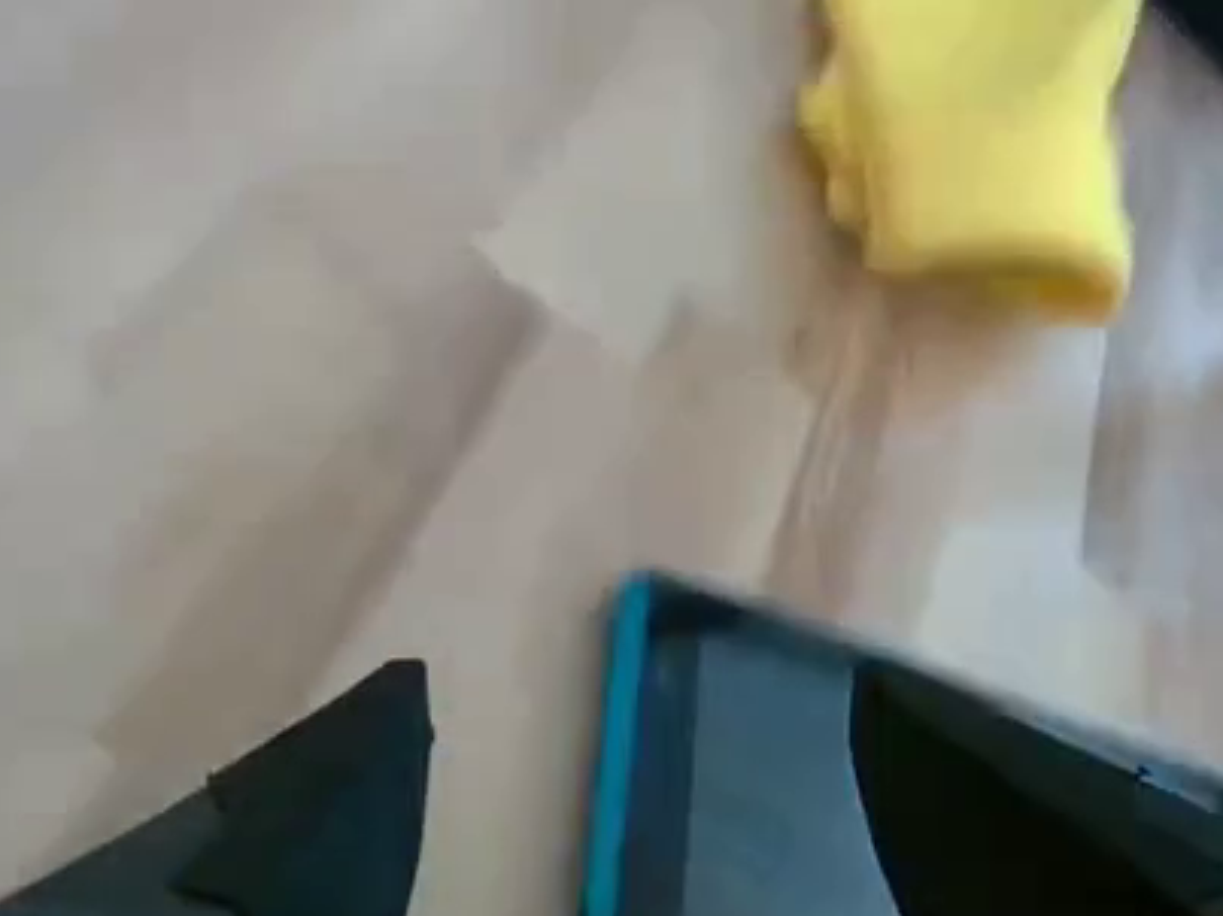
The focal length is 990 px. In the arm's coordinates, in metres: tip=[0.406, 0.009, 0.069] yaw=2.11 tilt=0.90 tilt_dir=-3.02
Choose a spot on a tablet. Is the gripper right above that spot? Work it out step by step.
Tablet: at (751, 808)
Where the gripper would land: (428, 820)
Offset right in the picture ≈ 0.066 m
Offset up in the picture ≈ 0.007 m
Picture right, in the arm's axes = (cos(yaw), sin(yaw)) = (cos(2.11), sin(2.11)) = (-0.513, 0.858)
Picture up, in the arm's axes = (-sin(yaw), cos(yaw)) = (-0.858, -0.513)
Move = offset right * picture right + offset up * picture up = 0.066 * (-0.513, 0.858) + 0.007 * (-0.858, -0.513) = (-0.040, 0.053) m
New position = tip + move = (0.406, 0.009) + (-0.040, 0.053) = (0.366, 0.062) m
Distance to move = sqrt((-0.040)^2 + 0.053^2) = 0.066 m
Lined up (within 0.02 m)? 0.066 >= 0.02, so no
